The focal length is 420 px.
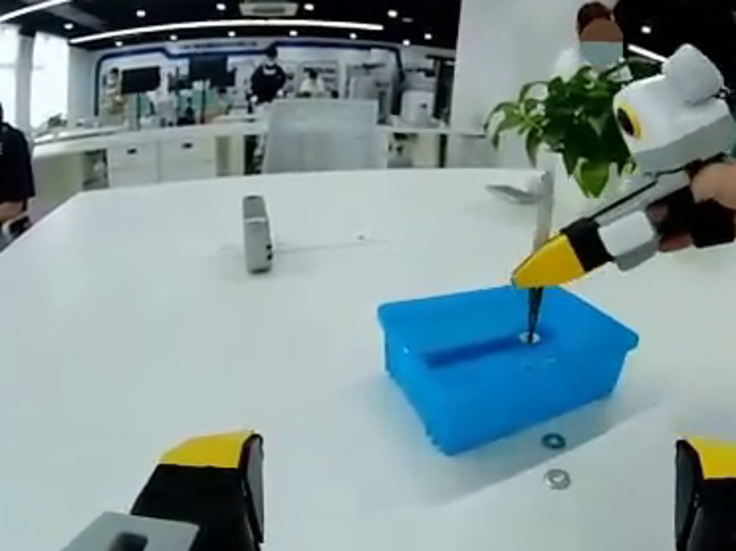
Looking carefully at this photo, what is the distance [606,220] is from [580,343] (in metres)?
0.145

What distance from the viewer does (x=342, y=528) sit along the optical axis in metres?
0.202

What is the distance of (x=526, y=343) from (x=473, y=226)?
37.4cm

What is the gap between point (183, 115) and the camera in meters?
4.590

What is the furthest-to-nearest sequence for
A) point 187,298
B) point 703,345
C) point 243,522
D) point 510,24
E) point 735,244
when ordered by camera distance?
point 510,24
point 735,244
point 187,298
point 703,345
point 243,522

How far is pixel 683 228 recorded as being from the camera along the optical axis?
20.6 centimetres

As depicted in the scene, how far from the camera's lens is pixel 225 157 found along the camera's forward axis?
260.3 cm

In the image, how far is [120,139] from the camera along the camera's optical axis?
2.214 meters

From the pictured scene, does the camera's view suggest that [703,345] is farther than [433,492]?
Yes

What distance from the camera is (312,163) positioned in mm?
1660

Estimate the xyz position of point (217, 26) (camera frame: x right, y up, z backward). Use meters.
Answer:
(-2.084, 2.952, -4.353)

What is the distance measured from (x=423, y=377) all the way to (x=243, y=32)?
17.664 feet

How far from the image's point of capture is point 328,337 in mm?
384

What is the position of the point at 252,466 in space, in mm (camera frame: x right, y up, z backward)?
(-32, -49, -99)

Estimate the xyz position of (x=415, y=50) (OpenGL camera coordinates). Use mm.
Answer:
(458, 2676, -4487)

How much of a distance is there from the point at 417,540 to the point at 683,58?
325 millimetres

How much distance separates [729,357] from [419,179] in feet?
2.858

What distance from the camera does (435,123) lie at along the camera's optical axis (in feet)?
10.829

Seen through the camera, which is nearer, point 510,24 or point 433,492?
point 433,492

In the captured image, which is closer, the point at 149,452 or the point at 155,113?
the point at 149,452

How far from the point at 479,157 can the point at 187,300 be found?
9.248 feet

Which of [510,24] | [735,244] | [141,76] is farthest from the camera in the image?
[141,76]

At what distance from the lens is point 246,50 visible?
448.1 cm
